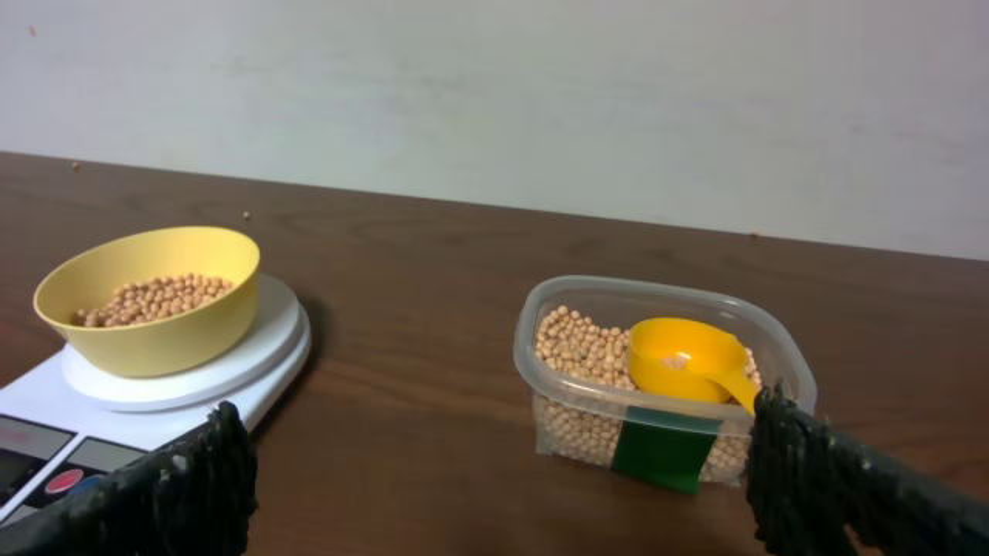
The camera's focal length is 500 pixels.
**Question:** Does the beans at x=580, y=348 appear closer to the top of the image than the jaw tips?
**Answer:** Yes.

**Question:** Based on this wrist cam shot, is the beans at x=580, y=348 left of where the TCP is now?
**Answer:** No

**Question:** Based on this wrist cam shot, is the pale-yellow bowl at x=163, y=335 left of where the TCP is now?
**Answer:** Yes

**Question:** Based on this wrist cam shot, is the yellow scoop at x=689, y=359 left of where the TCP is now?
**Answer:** No

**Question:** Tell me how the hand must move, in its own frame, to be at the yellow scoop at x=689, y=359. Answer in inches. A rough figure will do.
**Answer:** Go 5 inches right, 4 inches down and 7 inches forward.

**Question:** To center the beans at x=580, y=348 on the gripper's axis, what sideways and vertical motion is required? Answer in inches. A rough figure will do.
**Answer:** To center the beans at x=580, y=348 on the tool axis, the gripper moves 2 inches right and 4 inches down.

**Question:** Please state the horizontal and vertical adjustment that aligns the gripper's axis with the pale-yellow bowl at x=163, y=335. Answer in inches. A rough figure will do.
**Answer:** Go 7 inches left and 3 inches down.

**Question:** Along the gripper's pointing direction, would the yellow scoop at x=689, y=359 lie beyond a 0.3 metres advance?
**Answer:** No

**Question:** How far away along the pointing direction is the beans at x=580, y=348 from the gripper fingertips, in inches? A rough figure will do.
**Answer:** 8 inches more.

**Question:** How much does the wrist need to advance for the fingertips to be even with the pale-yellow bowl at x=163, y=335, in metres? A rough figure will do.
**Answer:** Estimated 0.16 metres.

